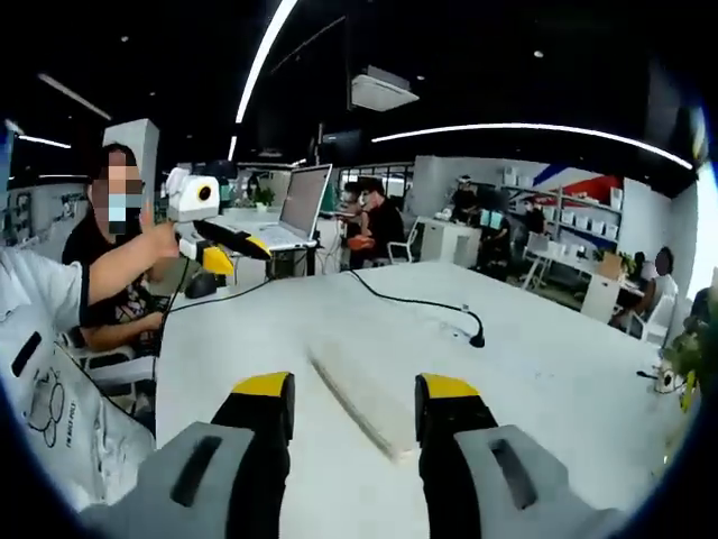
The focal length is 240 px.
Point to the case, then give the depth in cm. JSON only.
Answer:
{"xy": [361, 407], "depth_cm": 29.0}

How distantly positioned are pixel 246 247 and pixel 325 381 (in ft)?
0.769

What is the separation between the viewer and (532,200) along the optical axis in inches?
143.91

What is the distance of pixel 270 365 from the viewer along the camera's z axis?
0.352 m

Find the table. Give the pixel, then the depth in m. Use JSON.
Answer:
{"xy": [539, 359], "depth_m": 0.375}

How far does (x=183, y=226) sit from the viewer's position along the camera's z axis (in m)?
0.266

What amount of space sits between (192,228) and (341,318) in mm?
371

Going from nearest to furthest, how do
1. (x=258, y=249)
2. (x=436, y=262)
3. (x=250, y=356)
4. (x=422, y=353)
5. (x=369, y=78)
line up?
(x=258, y=249)
(x=250, y=356)
(x=422, y=353)
(x=436, y=262)
(x=369, y=78)

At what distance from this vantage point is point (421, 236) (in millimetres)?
3601

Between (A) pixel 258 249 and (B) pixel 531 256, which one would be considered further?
(B) pixel 531 256

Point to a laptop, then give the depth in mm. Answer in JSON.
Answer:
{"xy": [302, 206], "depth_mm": 782}

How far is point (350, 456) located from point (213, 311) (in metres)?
0.446

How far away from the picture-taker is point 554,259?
2107 mm

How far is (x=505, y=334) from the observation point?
1.616 ft

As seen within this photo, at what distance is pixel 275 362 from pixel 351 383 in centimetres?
13.3

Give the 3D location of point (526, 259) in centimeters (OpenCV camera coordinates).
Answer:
(307.4, -16.2, 346.3)

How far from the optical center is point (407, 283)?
2.640ft

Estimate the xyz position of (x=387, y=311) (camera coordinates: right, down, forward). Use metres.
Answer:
(0.079, 0.107, 0.585)

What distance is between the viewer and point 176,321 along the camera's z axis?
16.21 inches

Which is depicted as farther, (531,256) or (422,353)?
(531,256)
